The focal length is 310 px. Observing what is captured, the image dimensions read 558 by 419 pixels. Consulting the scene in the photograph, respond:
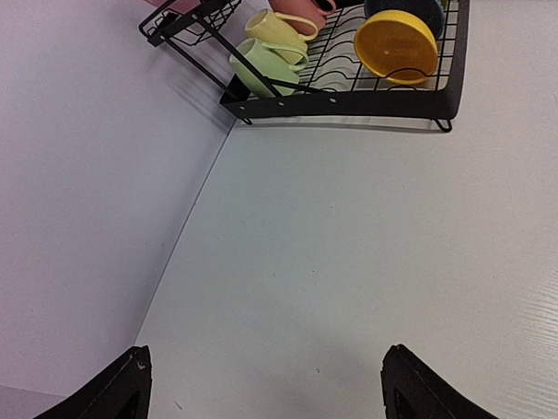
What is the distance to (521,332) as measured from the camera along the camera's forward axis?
0.698ft

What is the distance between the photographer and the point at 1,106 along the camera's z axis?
335mm

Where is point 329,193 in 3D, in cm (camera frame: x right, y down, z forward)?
(6.6, -2.0, 40.9)

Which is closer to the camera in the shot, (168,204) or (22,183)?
(22,183)

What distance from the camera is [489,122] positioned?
30.3cm

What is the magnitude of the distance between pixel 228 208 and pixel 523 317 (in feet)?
1.46

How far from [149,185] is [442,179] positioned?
0.48 meters

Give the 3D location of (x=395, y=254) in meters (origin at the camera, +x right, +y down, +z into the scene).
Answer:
(0.126, 0.049, 0.323)

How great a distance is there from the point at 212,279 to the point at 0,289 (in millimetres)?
378

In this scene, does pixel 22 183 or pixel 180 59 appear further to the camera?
pixel 180 59

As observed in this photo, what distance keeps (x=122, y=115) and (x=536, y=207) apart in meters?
0.61

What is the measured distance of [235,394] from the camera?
368 millimetres

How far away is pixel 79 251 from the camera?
0.48 m

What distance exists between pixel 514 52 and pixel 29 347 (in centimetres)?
90.8

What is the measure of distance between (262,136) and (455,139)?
1.059 feet

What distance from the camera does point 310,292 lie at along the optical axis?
369 mm

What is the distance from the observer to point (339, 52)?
0.48 m

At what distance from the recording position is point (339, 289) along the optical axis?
348 millimetres

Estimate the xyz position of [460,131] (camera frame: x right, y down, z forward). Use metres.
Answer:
(0.216, -0.091, 0.323)

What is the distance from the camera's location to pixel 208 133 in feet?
2.04

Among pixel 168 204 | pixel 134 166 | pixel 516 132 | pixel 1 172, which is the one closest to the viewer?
pixel 516 132

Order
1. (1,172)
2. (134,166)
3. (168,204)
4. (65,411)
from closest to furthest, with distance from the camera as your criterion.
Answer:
(65,411), (1,172), (134,166), (168,204)

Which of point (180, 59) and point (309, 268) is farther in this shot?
point (180, 59)
